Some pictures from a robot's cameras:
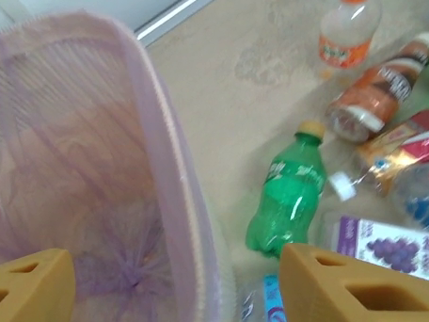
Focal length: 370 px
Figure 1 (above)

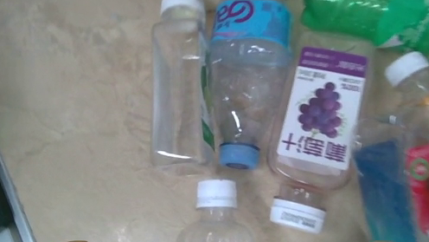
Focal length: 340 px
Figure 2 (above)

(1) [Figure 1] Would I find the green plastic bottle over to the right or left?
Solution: right
